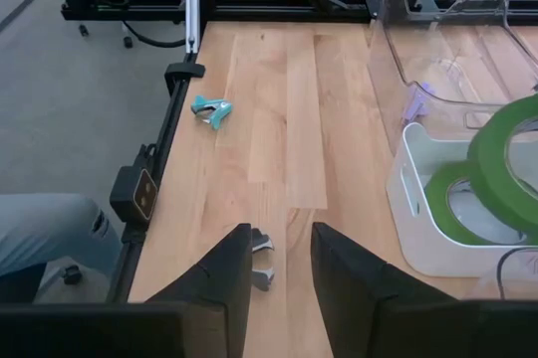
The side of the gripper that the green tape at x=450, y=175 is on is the right.
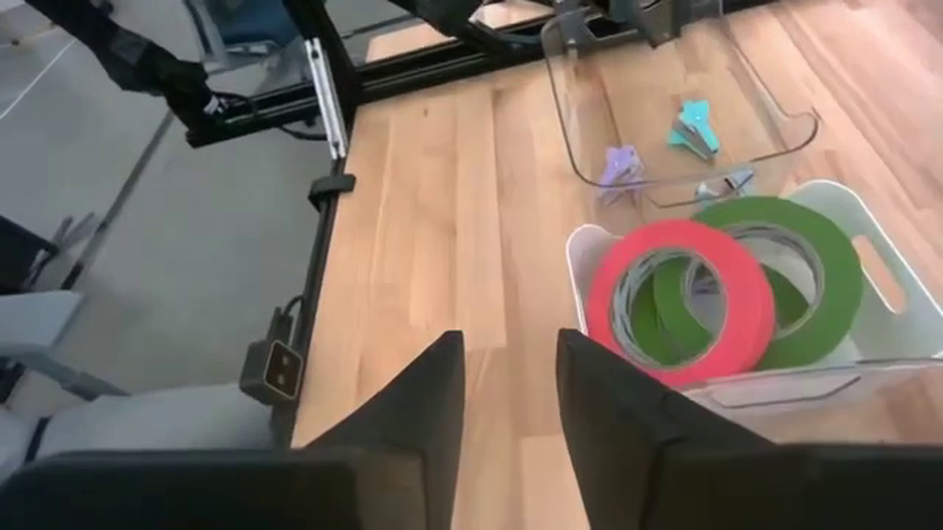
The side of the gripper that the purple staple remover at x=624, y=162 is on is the right.
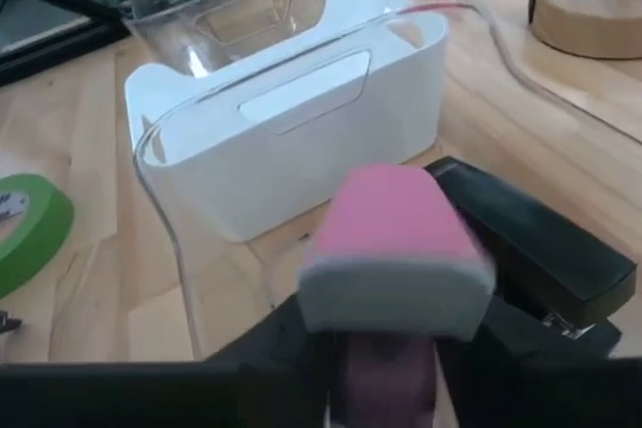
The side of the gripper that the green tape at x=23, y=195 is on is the left.
